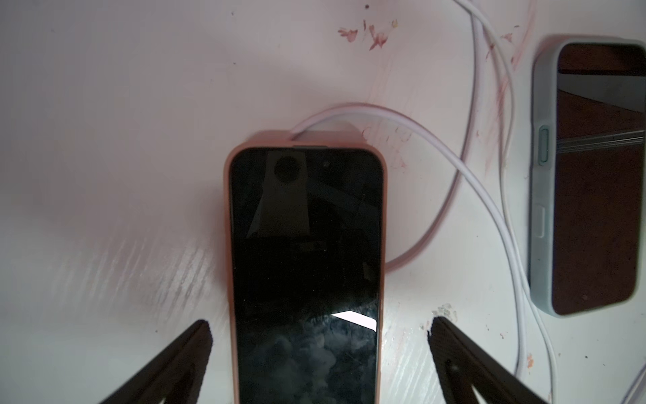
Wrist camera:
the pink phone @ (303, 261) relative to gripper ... left: 1 centimetre, up: 1 centimetre, forward: 2 centimetres
